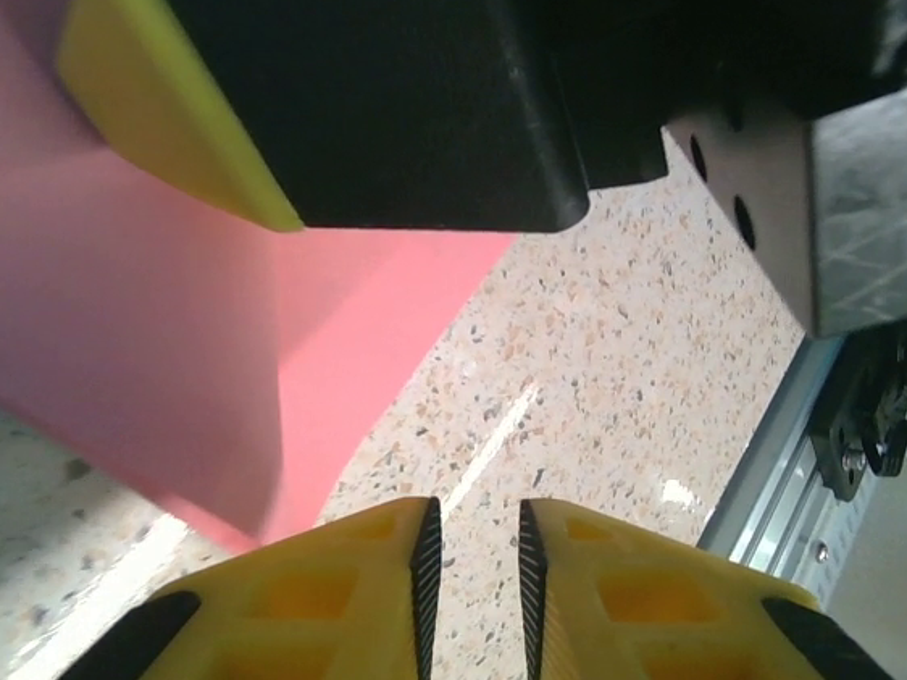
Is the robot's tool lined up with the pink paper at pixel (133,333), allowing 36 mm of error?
No
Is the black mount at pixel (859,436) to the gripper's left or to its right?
For the black mount at pixel (859,436), it's right.
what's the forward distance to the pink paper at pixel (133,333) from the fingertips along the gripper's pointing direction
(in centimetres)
About 1.8 cm along the axis.
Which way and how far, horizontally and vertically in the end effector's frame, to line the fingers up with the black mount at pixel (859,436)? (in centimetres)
Move the gripper 19.7 cm to the right and 13.9 cm down.
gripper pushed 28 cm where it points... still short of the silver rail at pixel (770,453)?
No
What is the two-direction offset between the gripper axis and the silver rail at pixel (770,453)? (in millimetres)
Aligning the claw with the silver rail at pixel (770,453) in the gripper's own frame takes 130 mm to the right and 115 mm down.
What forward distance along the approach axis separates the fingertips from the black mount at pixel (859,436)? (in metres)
0.192 m more.
